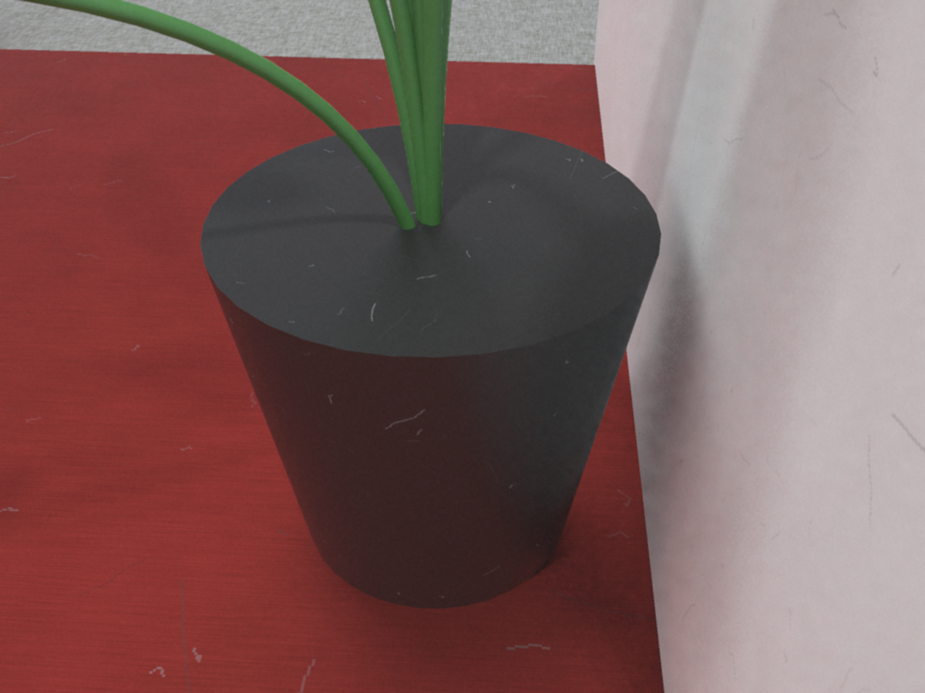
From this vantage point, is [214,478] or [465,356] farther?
[214,478]

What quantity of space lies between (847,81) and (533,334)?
9.4 cm

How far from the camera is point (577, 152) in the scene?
0.939 feet

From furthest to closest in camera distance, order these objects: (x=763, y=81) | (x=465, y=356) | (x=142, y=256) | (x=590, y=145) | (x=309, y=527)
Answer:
(x=590, y=145) → (x=142, y=256) → (x=309, y=527) → (x=465, y=356) → (x=763, y=81)

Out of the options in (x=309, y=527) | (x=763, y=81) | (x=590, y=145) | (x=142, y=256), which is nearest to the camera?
(x=763, y=81)

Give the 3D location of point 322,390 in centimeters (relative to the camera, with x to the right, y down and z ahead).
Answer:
(-3.2, 1.0, 22.5)

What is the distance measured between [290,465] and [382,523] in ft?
0.100

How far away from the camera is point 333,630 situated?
0.280m

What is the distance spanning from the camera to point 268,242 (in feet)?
0.806

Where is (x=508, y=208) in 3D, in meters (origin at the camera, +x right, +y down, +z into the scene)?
(0.012, -0.036, 0.260)

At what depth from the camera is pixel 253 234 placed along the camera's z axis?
0.249 m

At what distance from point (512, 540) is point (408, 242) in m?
0.086

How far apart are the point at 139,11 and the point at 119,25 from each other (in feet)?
11.457

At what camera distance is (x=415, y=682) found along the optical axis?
0.873ft

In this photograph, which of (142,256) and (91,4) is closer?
(91,4)

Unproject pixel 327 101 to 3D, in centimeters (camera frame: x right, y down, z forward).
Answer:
(-7.7, -14.1, 57.1)

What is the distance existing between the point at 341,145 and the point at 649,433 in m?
0.129

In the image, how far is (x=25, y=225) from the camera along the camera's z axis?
45.8 cm

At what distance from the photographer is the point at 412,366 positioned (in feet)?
0.693

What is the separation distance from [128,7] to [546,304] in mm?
105

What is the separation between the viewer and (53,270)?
428mm

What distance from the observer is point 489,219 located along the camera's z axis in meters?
0.255
